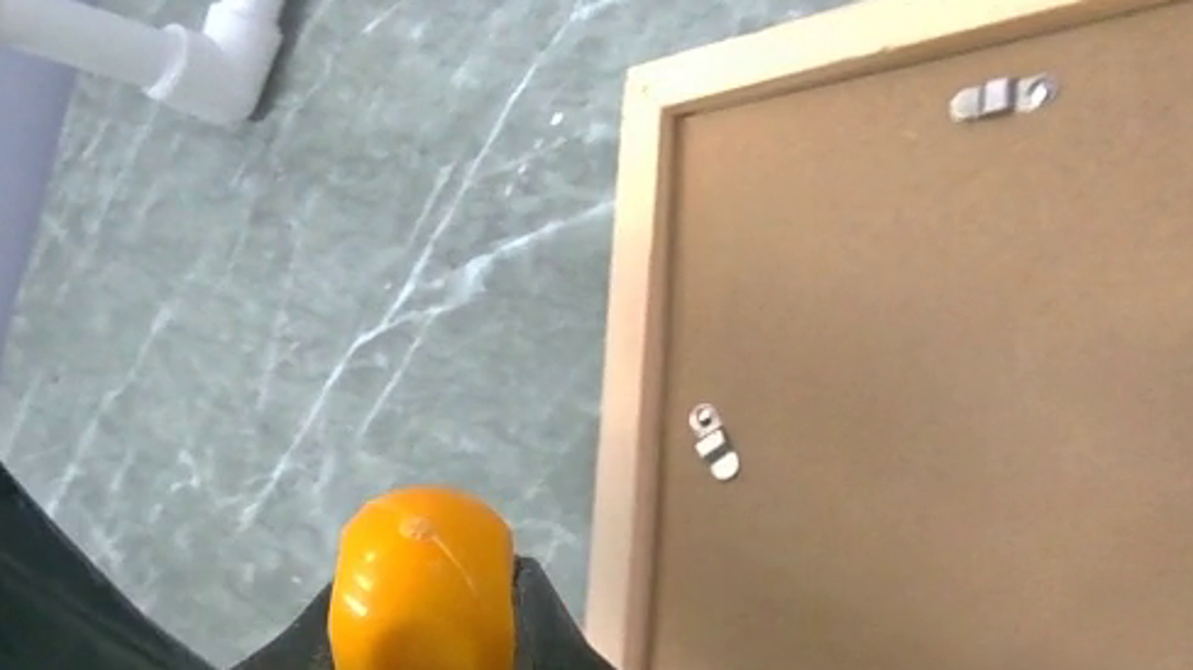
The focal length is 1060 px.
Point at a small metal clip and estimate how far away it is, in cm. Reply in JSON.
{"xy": [710, 438], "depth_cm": 29.3}
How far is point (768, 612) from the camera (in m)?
0.276
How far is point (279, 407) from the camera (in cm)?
45.6
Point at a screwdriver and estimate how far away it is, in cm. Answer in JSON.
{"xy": [421, 578], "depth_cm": 8.8}
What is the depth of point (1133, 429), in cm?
22.2
